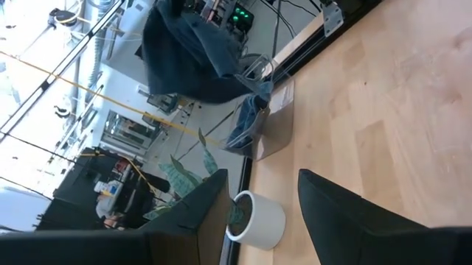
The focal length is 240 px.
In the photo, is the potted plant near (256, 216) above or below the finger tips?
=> below
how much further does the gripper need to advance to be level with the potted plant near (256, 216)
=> 24.0cm
